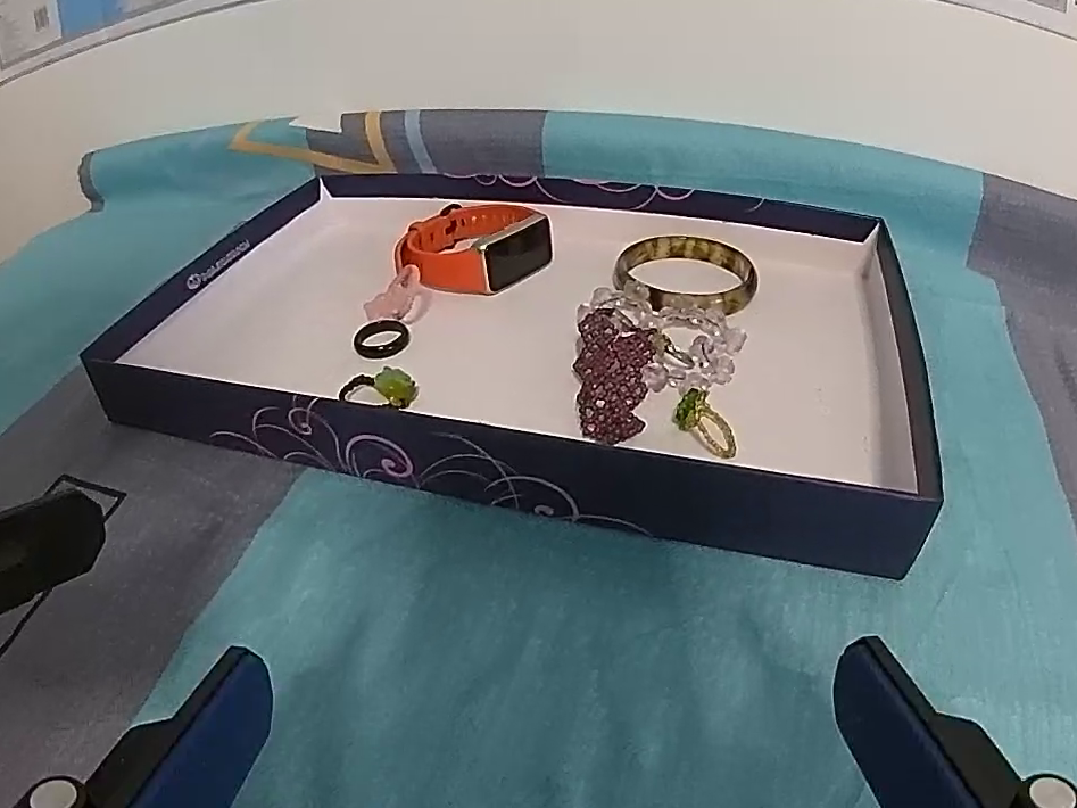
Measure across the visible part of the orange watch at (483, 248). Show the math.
Physical size ≈ 6.9 cm
Edge pixels: (395, 251), (550, 247)
Size in pixels = √((550 − 395)² + (251 − 247)²) = 155 px
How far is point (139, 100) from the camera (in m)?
0.458
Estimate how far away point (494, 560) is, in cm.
18.8
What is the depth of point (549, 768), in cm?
14.2
